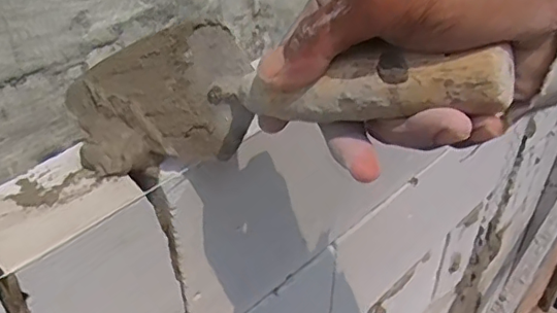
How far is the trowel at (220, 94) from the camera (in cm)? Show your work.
Opposite edges: (69, 108), (510, 46)
Physical size ≈ 23.9 cm
Size in pixels = √((510 - 69)² + (108 - 46)²) = 445 px
Focal length ≈ 580 px
Distance = focal length × physical size / size in pixels = 580 × 23.9 / 445 = 31.2 cm
